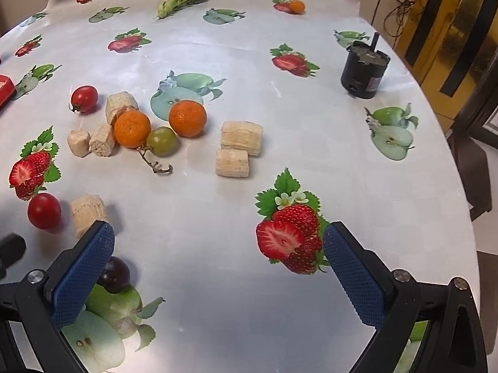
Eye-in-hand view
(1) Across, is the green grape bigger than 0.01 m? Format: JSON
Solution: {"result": true}
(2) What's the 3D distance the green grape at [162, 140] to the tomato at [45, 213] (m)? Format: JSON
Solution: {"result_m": 0.122}
